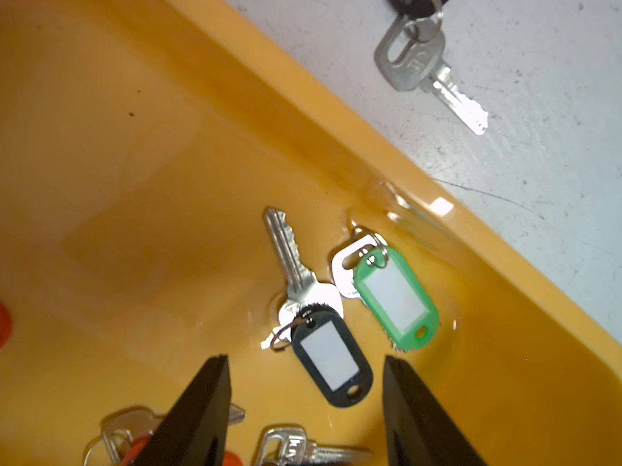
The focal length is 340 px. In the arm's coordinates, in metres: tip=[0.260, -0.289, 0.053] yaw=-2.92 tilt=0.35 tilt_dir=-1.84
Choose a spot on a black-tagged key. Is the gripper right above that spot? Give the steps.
Black-tagged key: pixel (324, 344)
Spot straight below the gripper: (287, 310)
Offset right in the picture ≈ 0.013 m
Offset up in the picture ≈ -0.013 m
Picture right, in the arm's axes = (cos(yaw), sin(yaw)) = (cos(-2.92), sin(-2.92)) = (-0.976, -0.220)
Picture up, in the arm's axes = (-sin(yaw), cos(yaw)) = (0.220, -0.976)
Move = offset right × picture right + offset up × picture up = 0.013 × (-0.976, -0.220) + (-0.013) × (0.220, -0.976) = (-0.016, 0.010) m
Target = tip + move = (0.260, -0.289) + (-0.016, 0.010) = (0.244, -0.279) m
Length of the move = √((-0.016)² + 0.010²) = 0.019 m
Lined up (within 0.02 m)? 0.019 < 0.02, so yes
